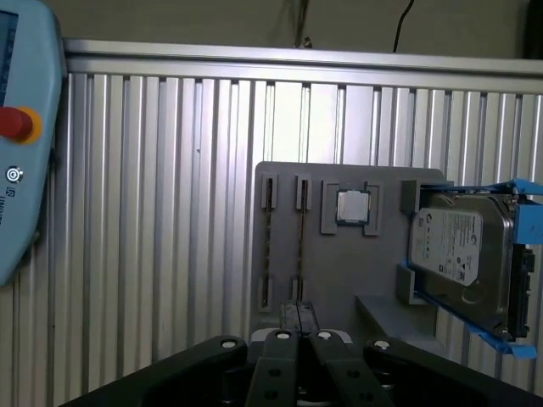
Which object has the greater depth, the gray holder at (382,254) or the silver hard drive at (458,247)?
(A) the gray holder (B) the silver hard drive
A

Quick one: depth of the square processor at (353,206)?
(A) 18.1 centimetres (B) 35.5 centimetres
B

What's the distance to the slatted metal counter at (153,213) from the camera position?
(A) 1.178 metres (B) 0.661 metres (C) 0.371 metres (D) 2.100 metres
C

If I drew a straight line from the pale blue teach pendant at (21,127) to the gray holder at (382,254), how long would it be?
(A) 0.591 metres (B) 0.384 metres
B

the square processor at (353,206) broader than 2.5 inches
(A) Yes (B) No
B

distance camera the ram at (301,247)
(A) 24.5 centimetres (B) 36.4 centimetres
B

